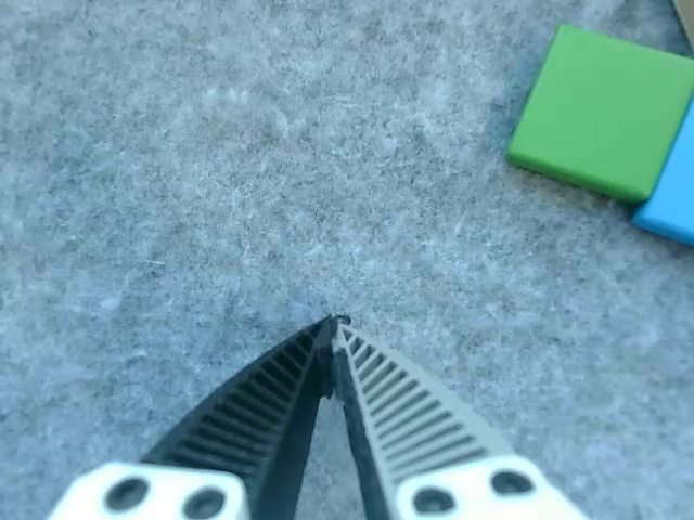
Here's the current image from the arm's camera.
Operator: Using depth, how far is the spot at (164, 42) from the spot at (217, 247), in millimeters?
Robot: 65 millimeters.
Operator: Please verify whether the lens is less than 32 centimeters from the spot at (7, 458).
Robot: Yes.
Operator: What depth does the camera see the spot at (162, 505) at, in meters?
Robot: 0.067 meters.
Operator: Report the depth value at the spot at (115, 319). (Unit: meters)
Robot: 0.142 meters.
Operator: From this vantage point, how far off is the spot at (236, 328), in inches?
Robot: 5.4 inches.
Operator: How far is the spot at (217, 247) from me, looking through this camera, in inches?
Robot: 5.5 inches.
